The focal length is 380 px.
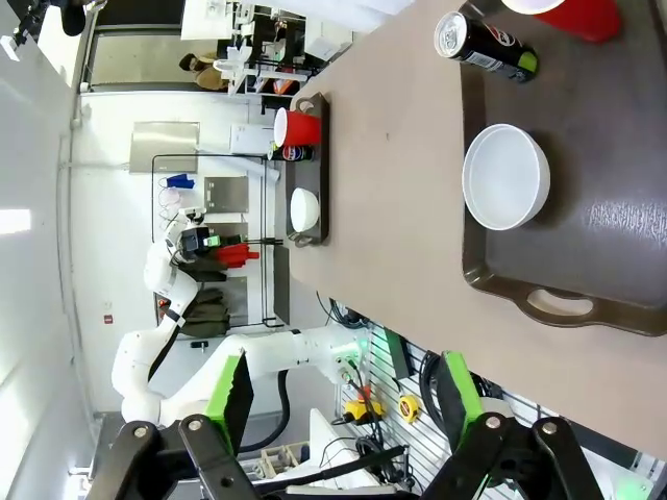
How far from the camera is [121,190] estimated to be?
3.733m

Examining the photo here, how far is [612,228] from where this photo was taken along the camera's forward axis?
0.961ft

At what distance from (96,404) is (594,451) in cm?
513.6

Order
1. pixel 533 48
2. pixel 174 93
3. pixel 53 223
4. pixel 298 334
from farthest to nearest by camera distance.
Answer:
pixel 174 93 > pixel 53 223 > pixel 298 334 > pixel 533 48

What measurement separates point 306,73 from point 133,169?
2232mm

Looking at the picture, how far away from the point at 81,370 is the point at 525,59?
16.329 ft

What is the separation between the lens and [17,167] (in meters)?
2.530

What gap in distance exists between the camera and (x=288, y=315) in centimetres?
417.5

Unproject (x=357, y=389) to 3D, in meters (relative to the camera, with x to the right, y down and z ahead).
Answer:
(0.067, 0.368, 1.015)

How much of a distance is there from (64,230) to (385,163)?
13.637 ft

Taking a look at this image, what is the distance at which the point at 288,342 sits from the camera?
3.465 feet

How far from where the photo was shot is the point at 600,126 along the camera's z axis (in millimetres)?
290

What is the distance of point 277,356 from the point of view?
102.9 cm

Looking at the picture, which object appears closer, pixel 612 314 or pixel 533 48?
pixel 612 314

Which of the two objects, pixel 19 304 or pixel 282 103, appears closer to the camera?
pixel 19 304

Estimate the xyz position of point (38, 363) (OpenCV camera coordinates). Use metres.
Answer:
(-2.970, 1.056, 2.848)

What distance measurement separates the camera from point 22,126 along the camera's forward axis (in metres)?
2.507

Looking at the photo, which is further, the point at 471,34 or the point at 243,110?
the point at 243,110

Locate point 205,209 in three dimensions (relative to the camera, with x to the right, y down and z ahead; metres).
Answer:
(-1.424, -0.531, 4.007)

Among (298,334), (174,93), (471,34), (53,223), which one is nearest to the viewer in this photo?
(471,34)

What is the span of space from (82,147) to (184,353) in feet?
8.763

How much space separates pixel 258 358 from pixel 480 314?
699 mm

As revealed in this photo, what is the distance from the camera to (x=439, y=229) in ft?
1.790
